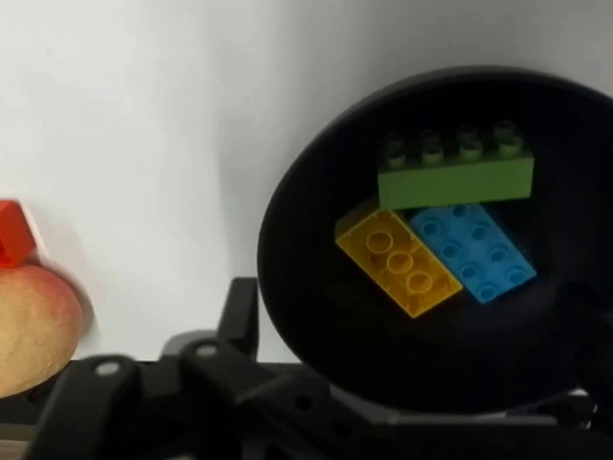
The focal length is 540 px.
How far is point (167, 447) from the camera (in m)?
0.11
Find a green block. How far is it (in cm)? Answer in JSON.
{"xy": [457, 181], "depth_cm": 21.7}
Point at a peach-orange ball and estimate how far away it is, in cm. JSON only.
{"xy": [2, 333], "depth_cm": 28.0}
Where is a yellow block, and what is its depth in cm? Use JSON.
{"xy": [398, 262], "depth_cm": 26.0}
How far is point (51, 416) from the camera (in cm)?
9.3
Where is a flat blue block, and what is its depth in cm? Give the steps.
Pixel: (475, 252)
Edge pixels: (447, 269), (498, 224)
Apparent size = √((498 − 447)² + (269 − 224)²) = 68 px
Actual size ≈ 3.1 cm
Depth = focal length × actual size ÷ apparent size = 540 × 3.1 ÷ 68 = 24.6 cm
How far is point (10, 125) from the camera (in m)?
0.28
